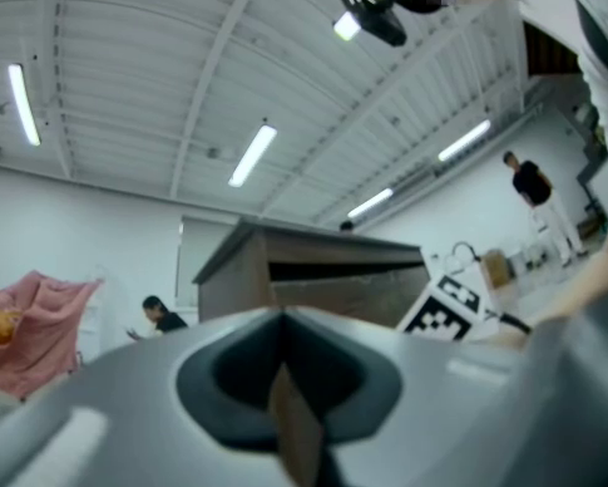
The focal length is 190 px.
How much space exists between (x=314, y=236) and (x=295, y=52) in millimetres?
2143

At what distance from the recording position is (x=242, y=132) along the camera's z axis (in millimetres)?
2151

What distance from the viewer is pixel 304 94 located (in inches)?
72.32

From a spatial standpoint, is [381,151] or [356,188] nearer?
[381,151]

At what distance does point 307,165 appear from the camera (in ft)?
9.459

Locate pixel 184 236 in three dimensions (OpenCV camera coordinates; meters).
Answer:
(-2.072, -0.072, 2.919)

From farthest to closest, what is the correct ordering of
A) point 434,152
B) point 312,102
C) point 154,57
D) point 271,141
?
point 434,152 > point 271,141 > point 312,102 > point 154,57

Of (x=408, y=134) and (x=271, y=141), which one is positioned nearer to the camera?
(x=271, y=141)

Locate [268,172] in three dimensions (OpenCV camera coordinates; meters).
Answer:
(-0.591, -1.214, 3.037)

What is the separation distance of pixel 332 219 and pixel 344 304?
460.8cm

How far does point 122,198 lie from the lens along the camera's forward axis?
2.252 m

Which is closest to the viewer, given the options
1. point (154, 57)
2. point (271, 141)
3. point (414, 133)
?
point (154, 57)

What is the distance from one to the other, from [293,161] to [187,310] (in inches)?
107.52

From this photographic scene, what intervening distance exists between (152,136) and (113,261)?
1.927 metres

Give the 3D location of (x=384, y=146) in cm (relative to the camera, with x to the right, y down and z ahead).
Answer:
(145.3, -165.3, 295.6)

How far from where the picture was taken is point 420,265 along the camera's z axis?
704 millimetres

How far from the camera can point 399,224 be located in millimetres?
4737

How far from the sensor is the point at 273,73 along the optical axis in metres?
1.509

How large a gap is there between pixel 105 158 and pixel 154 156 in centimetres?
84.8

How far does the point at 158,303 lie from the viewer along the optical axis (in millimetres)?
1400

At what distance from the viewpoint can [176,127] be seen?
1.769m

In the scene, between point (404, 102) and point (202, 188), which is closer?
point (404, 102)

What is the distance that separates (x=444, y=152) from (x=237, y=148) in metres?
3.598
